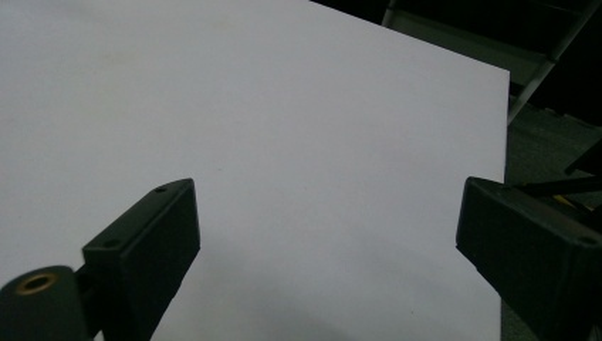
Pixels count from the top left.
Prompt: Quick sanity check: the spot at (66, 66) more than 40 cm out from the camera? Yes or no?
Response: No.

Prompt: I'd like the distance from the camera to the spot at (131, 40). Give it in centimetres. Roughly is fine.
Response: Approximately 27 cm.

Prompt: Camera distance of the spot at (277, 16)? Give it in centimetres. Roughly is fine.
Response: Approximately 38 cm.

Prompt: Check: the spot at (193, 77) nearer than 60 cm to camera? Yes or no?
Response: Yes.

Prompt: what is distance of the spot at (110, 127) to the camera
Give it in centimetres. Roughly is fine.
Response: Approximately 19 cm.

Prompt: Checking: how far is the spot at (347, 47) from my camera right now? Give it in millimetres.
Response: Approximately 345 mm.

